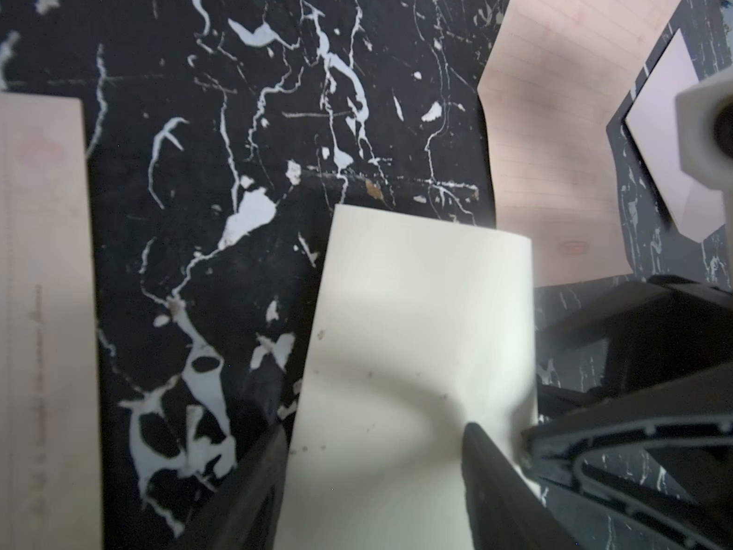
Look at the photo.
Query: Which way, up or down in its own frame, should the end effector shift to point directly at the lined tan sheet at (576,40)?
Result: up
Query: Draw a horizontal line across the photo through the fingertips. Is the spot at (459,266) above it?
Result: yes
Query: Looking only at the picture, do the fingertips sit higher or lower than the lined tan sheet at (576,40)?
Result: lower
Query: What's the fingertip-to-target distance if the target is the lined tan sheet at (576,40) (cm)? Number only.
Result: 21.6
